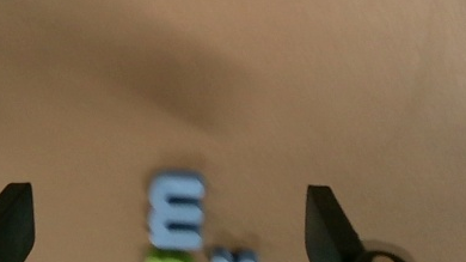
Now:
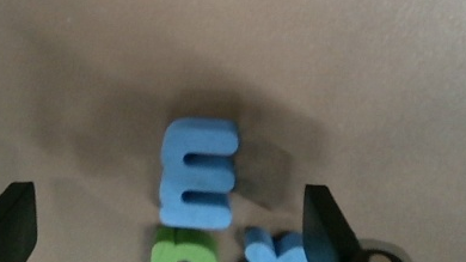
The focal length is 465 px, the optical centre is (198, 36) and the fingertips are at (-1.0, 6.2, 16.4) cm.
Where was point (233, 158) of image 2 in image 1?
[201, 200]
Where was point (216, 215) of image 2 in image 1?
[192, 239]
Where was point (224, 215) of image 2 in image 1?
[197, 240]
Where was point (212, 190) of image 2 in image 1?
[187, 223]
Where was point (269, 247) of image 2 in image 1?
[229, 260]
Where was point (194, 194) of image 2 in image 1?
[174, 225]
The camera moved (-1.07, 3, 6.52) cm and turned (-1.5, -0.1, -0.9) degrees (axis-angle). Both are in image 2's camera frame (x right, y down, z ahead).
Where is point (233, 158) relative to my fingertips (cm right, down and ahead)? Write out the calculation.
Match in image 1: (201, 200)
Lens distortion: small
Corrected for the turn = (201, 200) rotated by (1.5, 0.1, 0.9) degrees = (199, 186)
Disparity in x = 199 - 233 = -34 px
Pixels from centre = 199 - 198 = 1 px
Depth = (focal length · move right - pixels from centre · move ahead) / disparity = (465 · (-1.07) - 1 · 6.52) / (-34) = (-497.55 - 6.52) / (-34) = -504.07 / (-34) = 14.8 cm
Right of the camera = (x - centre x) · depth / focal length = (233 - 198) · 14.8 / 465 = 1.1 cm
Down from the camera = (y - centre y) · depth / focal length = (158 - 36) · 14.8 / 465 = 3.9 cm
From the fingertips = (right, down, depth) - fingertips = (1.1, 3.9, 14.8) - (-1.0, 6.2, 16.4) = (2.1, -2.3, -1.6) cm
Between the fingers? no
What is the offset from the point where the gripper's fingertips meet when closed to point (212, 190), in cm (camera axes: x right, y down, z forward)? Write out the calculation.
Match in image 1: (187, 223)
Lens distortion: small
Corrected for the turn = (187, 223) rotated by (1.5, 0.1, 0.9) degrees = (185, 209)
Disparity in x = 185 - 212 = -27 px
Pixels from centre = 185 - 198 = -13 px
Depth = (focal length · move right - pixels from centre · move ahead) / disparity = (465 · (-1.07) - (-13) · 6.52) / (-27) = (-497.55 - (-84.76)) / (-27) = -412.79 / (-27) = 15.3 cm
Right of the camera = (x - centre x) · depth / focal length = (212 - 198) · 15.3 / 465 = 0.5 cm
Down from the camera = (y - centre y) · depth / focal length = (190 - 36) · 15.3 / 465 = 5.1 cm
From the fingertips = (right, down, depth) - fingertips = (0.5, 5.1, 15.3) - (-1.0, 6.2, 16.4) = (1.5, -1.1, -1.1) cm
Between the fingers? maybe
